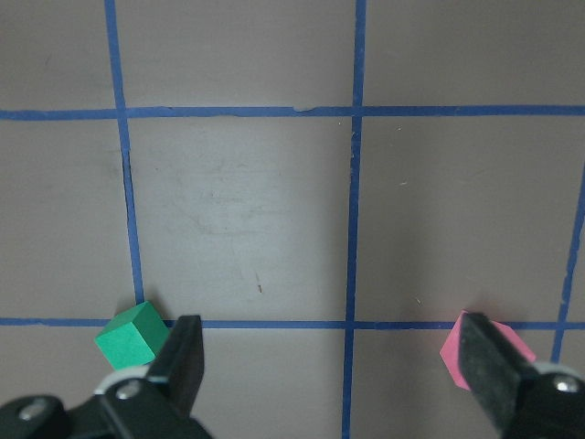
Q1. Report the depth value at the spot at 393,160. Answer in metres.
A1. The depth is 0.441m.

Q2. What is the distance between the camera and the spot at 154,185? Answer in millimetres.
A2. I'd estimate 453mm.

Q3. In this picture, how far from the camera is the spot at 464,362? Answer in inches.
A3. Approximately 5.5in.

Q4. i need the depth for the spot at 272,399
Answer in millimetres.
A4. 517mm.

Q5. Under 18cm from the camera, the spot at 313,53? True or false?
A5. False.

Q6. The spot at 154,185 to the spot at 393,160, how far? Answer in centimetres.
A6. ~25.2cm

